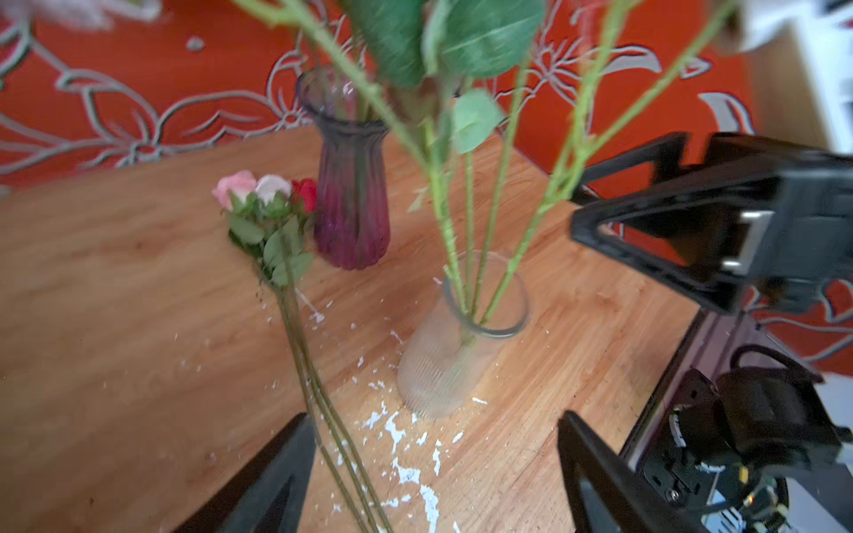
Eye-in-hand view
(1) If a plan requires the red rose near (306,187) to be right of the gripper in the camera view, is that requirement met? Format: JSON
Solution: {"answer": "no"}
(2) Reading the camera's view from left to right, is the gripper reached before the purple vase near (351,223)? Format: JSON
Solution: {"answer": "no"}
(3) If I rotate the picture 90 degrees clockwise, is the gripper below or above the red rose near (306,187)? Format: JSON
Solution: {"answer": "below"}
